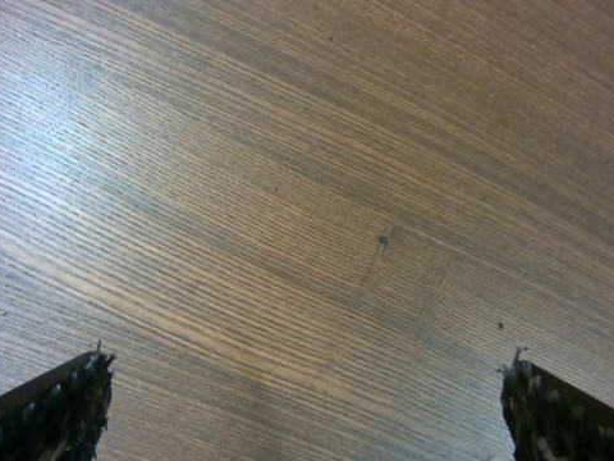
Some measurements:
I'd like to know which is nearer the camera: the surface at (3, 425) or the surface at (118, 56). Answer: The surface at (3, 425).
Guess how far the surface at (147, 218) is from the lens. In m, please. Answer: About 0.199 meters.
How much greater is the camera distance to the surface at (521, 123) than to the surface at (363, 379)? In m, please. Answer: About 0.033 meters.
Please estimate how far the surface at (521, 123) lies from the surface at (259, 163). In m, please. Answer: About 0.158 meters.
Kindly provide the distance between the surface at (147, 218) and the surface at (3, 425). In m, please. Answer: About 0.143 meters.
